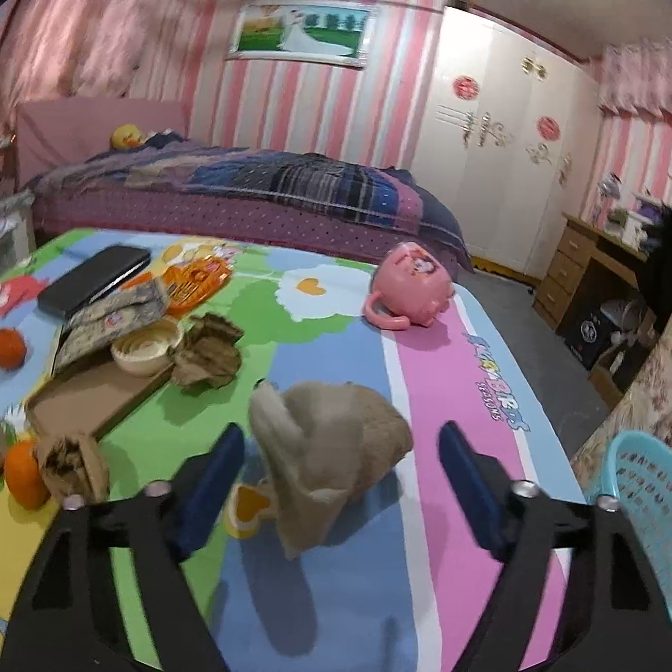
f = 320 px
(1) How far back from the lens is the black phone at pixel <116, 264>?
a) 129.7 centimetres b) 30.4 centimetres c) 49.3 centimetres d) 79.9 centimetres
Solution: b
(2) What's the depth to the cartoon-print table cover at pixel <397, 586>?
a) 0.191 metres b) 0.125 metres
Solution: b
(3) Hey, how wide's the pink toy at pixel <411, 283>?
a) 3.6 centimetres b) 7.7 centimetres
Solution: b
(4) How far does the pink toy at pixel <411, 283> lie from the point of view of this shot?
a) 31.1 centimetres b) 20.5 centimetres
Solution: a
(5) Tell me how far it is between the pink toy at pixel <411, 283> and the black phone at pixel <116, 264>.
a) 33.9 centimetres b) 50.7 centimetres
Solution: a
